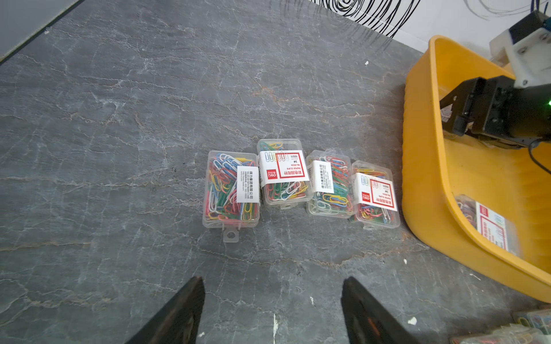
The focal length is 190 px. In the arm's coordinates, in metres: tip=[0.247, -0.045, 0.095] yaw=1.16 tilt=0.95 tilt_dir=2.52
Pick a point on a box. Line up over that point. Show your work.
Box: pixel (423, 178)
Where the gripper would land: (246, 278)
Gap right in the picture ≈ 0.186 m
Gap up in the picture ≈ 0.093 m
Picture right, in the arm's axes = (cos(yaw), sin(yaw)) = (cos(1.16), sin(1.16)) = (0.399, 0.917)
Picture up, in the arm's axes = (-sin(yaw), cos(yaw)) = (-0.917, 0.399)
Move = gap right × picture right + gap up × picture up = 0.186 × (0.399, 0.917) + 0.093 × (-0.917, 0.399) = (-0.011, 0.208) m
Goal = tip + move = (0.247, -0.045) + (-0.011, 0.208) = (0.236, 0.163) m
Distance to move = √((-0.011)² + 0.208²) = 0.208 m
Lined up before the move (within 0.02 m)? 0.208 ≥ 0.02, so no
